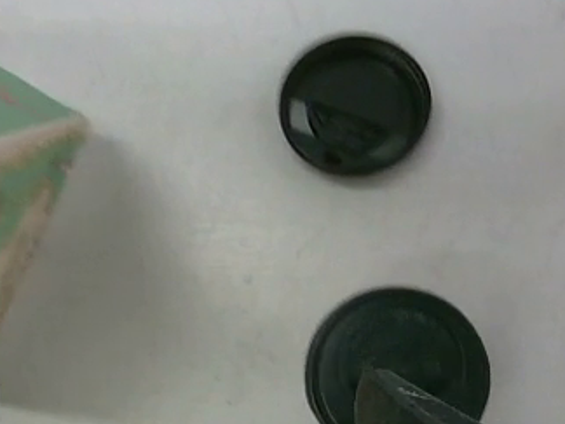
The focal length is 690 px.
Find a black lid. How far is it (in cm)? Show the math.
Pixel: (354, 98)
Opposite edges: (279, 105), (429, 105)
Apparent size = 429 - 279 = 150 px
Real size ≈ 9.1 cm
Depth = focal length × real size / apparent size = 690 × 9.1 / 150 = 41.9 cm
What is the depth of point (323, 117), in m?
0.430
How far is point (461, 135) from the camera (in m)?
0.431
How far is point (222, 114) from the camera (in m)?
0.455
